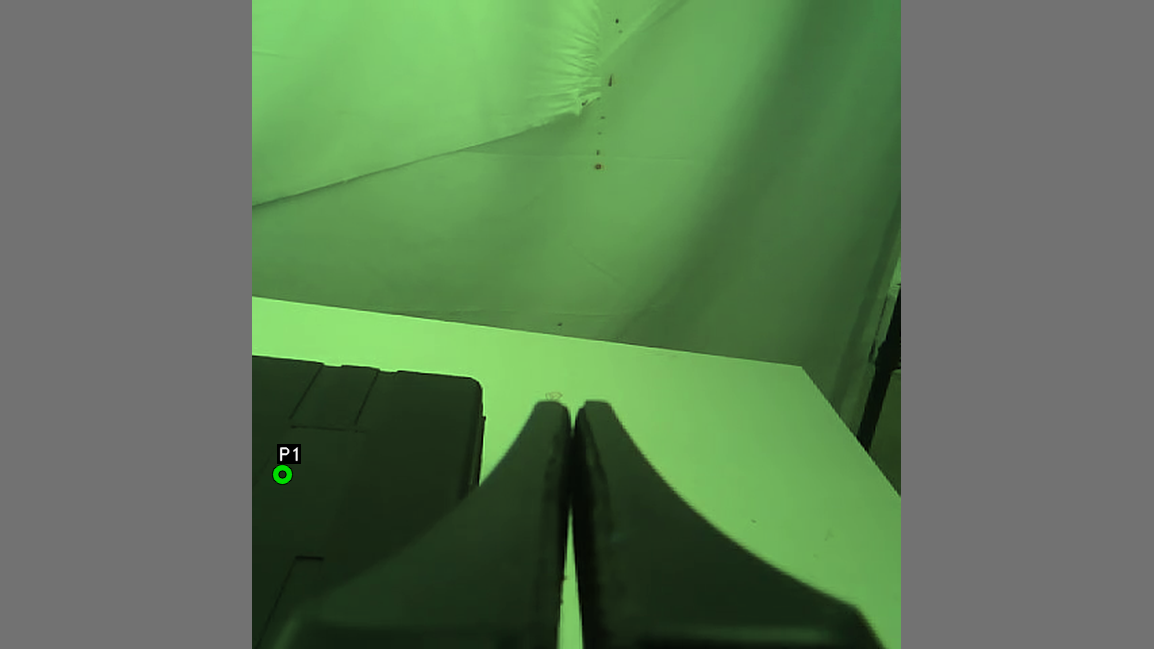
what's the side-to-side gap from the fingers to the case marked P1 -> 152 mm to the left
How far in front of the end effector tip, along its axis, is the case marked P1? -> 210 mm
